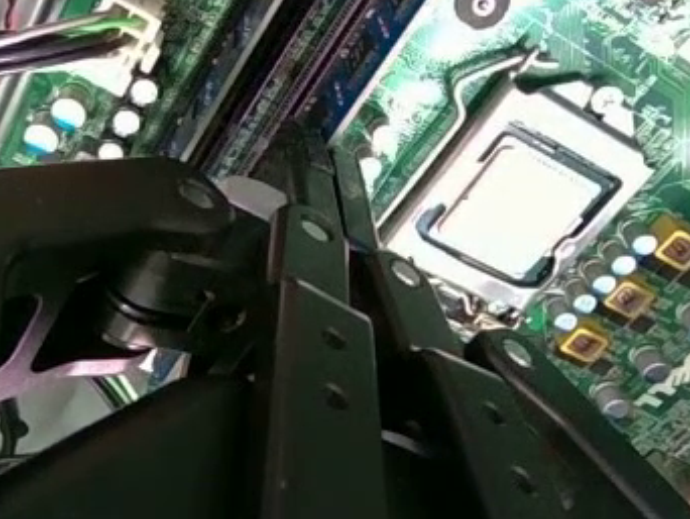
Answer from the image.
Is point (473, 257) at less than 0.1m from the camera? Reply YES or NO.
NO
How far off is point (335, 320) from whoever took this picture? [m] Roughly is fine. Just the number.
0.10
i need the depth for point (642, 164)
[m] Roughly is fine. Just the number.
0.20
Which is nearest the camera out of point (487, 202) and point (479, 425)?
point (479, 425)
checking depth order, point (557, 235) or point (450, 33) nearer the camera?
point (450, 33)
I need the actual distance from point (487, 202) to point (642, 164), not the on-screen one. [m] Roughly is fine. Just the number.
0.04
